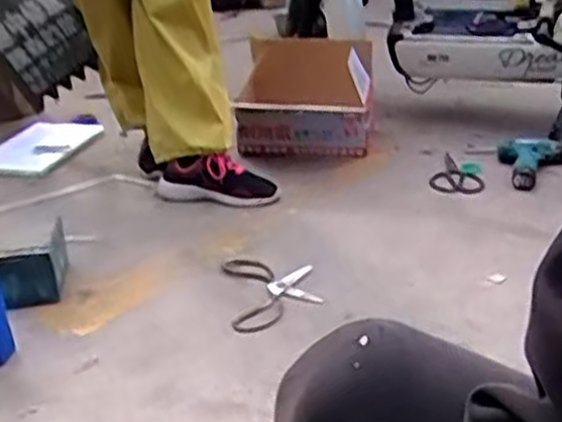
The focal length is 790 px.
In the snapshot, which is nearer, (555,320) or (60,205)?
(555,320)

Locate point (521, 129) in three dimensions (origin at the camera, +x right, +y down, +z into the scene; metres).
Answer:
(0.562, -0.190, 1.839)

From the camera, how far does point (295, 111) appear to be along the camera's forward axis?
1.78m

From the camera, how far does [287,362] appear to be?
112.1cm

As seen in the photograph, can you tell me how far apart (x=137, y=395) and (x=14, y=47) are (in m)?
0.94

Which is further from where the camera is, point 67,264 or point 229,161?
point 229,161

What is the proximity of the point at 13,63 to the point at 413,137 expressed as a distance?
35.21 inches

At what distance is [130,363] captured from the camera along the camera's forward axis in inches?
45.45

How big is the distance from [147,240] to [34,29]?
23.92 inches

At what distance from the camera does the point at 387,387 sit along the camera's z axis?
458 mm

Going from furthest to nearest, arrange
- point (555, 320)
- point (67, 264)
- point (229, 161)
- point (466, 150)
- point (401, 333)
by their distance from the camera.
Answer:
point (466, 150), point (229, 161), point (67, 264), point (401, 333), point (555, 320)

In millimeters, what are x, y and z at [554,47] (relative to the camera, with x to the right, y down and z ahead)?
(631, -376, 1811)

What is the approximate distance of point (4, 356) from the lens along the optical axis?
3.884 feet

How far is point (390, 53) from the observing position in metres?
1.99

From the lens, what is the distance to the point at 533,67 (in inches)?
73.47

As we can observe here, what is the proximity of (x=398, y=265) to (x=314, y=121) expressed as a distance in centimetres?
55.3

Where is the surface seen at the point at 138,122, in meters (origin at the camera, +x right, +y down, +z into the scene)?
(-0.333, -0.207, 1.874)

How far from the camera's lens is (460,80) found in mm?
2055

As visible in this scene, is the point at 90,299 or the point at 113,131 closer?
the point at 90,299

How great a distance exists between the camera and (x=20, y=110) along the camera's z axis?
7.001 ft

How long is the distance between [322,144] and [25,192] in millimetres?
639

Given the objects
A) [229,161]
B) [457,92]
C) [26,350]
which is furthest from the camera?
[457,92]

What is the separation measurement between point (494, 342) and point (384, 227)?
377mm
